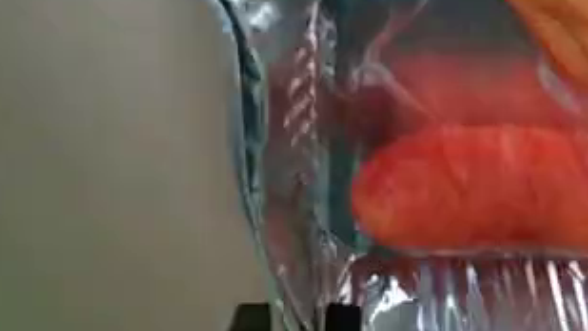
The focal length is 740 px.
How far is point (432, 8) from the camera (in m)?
0.15
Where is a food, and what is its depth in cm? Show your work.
Location: (491, 189)
Edge pixels: (565, 251), (578, 132)
Apparent size = sqrt((578 - 565)^2 + (251 - 132)^2) = 120 px
Real size: about 2.5 cm
Distance from the camera = focal length * real size / apparent size = 740 * 2.5 / 120 = 15.4 cm
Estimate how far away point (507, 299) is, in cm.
17.6
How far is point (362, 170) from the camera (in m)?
0.15
